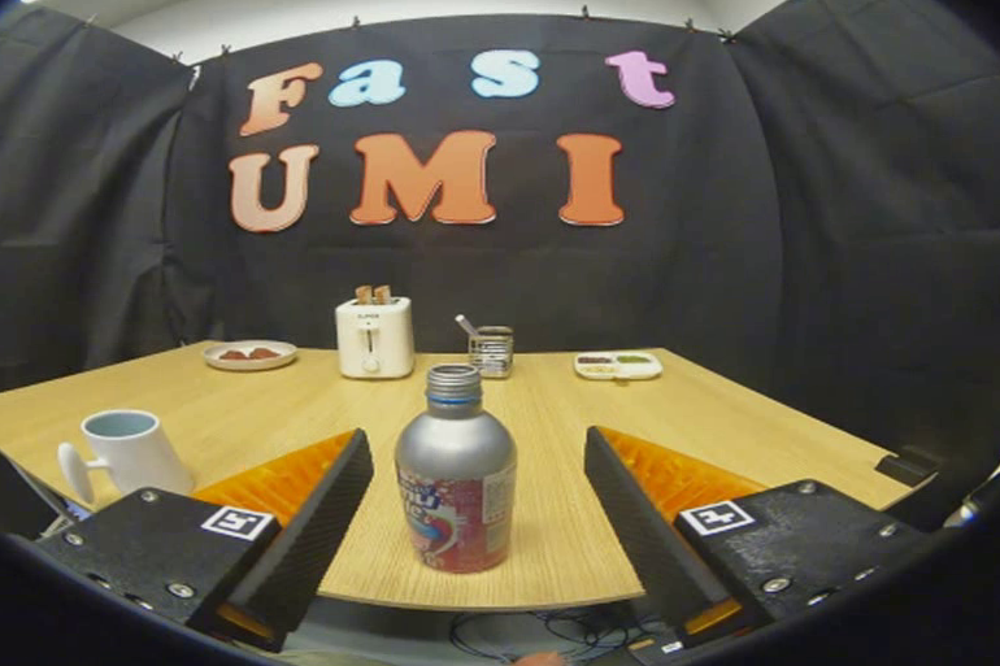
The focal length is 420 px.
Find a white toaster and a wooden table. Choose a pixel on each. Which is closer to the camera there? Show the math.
White toaster: at (373, 338), depth ≈ 72.5 cm
Wooden table: at (765, 427), depth ≈ 38.4 cm
Compare the depths: 38.4 < 72.5
Answer: wooden table
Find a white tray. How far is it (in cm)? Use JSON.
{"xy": [618, 365], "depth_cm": 69.5}
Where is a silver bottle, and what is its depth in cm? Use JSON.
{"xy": [453, 470], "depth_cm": 20.3}
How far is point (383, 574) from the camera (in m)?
0.209
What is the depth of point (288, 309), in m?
1.033
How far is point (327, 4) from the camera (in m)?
1.285
